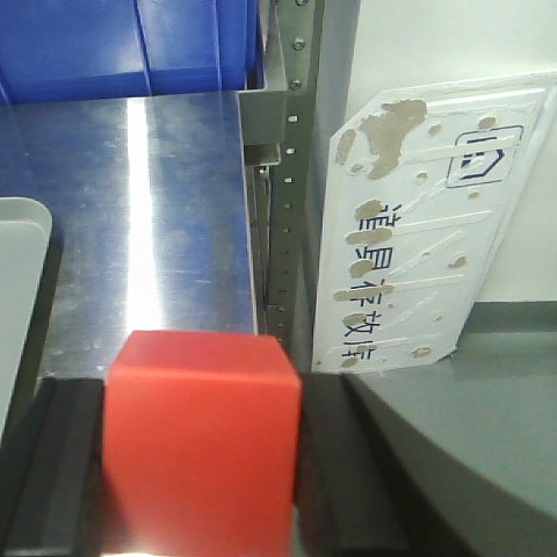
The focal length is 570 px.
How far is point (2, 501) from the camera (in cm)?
7.8
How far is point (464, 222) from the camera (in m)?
0.94
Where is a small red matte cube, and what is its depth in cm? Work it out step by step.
Position in the image: (200, 424)
Edges: (102, 441), (297, 447)
Size in pixels = √((297 − 102)² + (447 − 441)²) = 195 px
True size ≈ 3.2 cm
Distance = focal length × true size ÷ size in pixels = 570 × 3.2 ÷ 195 = 9.4 cm
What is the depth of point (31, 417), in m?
0.10
